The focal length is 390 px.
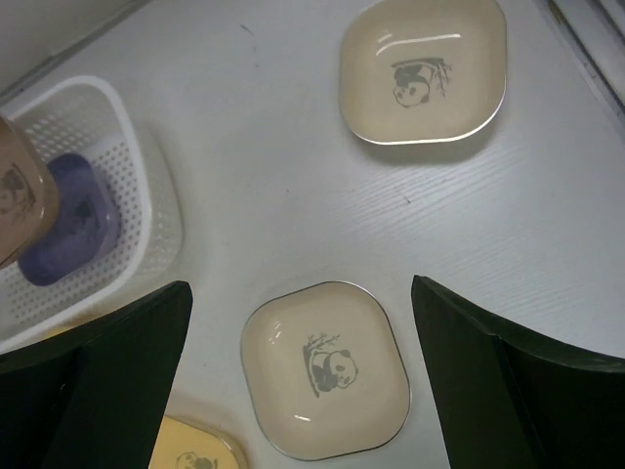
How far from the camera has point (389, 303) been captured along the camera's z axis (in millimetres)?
356

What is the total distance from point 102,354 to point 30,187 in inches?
15.15

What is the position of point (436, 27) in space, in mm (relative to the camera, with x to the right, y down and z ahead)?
(117, -201, 367)

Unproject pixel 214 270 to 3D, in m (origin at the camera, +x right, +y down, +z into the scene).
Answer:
(-0.108, 0.036, 0.417)

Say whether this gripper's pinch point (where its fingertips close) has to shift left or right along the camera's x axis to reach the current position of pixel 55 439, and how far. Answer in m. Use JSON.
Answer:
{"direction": "left", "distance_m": 0.044}

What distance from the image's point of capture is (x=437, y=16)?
36.3 cm

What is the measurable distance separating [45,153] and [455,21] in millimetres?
492

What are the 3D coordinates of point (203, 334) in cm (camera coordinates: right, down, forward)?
(-11.8, 10.4, 41.1)

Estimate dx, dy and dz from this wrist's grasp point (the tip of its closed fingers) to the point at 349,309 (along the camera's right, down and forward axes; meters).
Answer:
(0.038, 0.049, 0.217)

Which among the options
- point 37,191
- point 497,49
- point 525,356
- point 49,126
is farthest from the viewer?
point 49,126

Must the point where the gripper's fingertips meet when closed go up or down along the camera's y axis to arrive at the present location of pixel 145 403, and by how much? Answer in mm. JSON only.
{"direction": "down", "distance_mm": 28}

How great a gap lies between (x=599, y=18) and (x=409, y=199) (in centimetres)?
22.8

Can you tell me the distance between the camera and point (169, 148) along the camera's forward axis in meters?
0.46

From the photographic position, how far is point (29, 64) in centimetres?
55.5

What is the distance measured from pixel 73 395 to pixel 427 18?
40.7 centimetres

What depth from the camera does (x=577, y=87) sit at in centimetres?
32.9

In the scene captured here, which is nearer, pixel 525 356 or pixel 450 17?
pixel 525 356

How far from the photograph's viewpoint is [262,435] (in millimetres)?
378

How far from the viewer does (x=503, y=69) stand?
1.138 ft

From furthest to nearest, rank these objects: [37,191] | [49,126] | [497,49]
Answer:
[49,126], [37,191], [497,49]

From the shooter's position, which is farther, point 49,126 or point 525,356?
point 49,126

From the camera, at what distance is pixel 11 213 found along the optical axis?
0.39 metres

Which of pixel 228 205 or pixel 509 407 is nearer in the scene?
pixel 509 407

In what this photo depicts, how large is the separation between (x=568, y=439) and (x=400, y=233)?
0.30m

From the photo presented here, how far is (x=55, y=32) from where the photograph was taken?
524mm

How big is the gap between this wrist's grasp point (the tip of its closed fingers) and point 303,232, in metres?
0.24

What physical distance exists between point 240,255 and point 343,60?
0.22 metres
